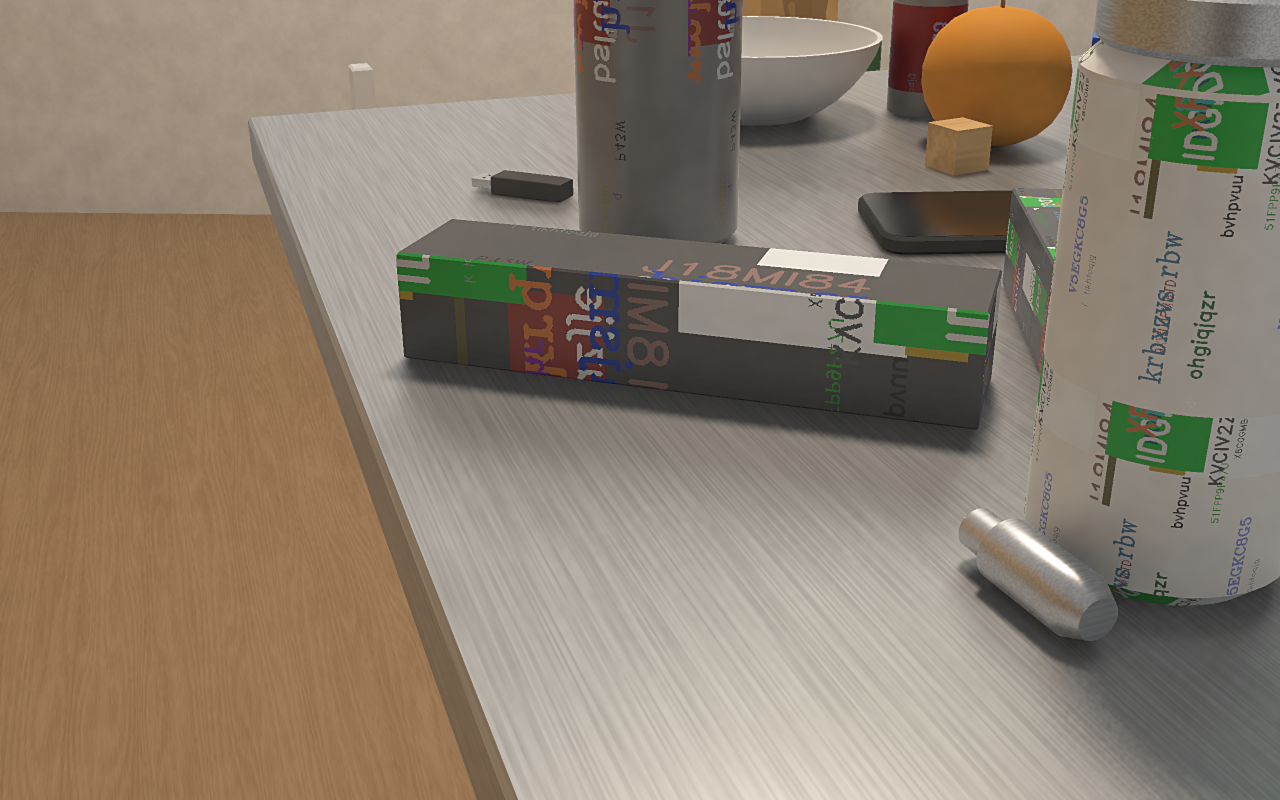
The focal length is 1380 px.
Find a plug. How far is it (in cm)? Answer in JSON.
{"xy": [1040, 575], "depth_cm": 33.0}
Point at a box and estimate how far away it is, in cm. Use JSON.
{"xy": [705, 318], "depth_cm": 45.4}
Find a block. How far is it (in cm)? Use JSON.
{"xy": [958, 146], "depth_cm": 72.3}
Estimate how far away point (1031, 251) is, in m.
0.505
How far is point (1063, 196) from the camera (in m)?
0.336
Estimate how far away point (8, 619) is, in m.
1.724
